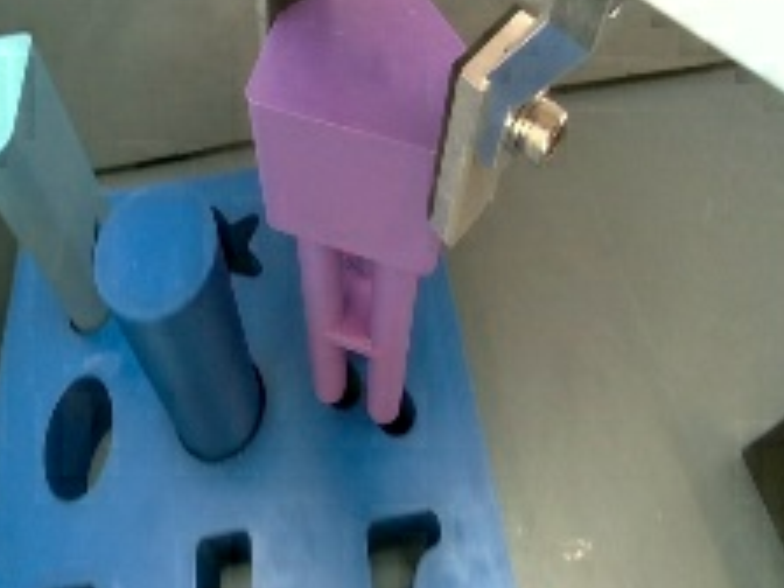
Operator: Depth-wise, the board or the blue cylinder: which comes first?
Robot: the blue cylinder
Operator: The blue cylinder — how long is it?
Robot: about 101 millimeters
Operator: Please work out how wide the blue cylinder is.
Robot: about 37 millimeters
